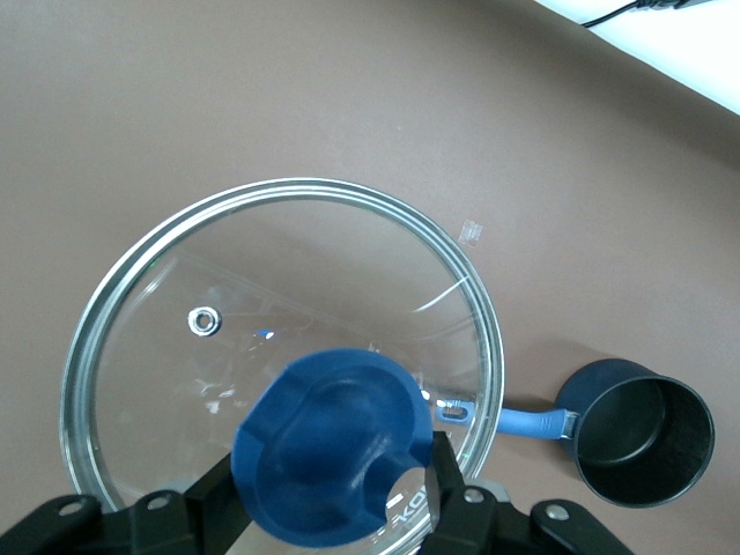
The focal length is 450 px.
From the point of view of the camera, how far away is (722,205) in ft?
1.88

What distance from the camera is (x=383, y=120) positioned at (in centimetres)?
55.1

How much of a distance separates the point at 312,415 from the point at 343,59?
51.0cm

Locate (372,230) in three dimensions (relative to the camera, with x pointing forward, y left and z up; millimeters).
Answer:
(490, 1, 57)

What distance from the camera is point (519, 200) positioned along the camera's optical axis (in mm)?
568

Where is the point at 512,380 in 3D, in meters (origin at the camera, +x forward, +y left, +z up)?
(0.601, -0.187, -0.132)

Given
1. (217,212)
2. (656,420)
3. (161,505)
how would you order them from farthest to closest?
(656,420), (217,212), (161,505)

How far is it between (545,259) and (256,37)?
0.45 m

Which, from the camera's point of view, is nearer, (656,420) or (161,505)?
(161,505)

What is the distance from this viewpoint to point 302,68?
0.54m

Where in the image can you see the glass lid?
(288, 288)

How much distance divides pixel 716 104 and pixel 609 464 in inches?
19.18

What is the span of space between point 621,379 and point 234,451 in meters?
0.53

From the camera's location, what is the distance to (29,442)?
0.60 meters

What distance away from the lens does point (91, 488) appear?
17.3 centimetres

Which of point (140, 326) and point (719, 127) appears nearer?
point (140, 326)

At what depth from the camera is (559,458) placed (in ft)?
2.02

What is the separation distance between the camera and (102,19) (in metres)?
0.53
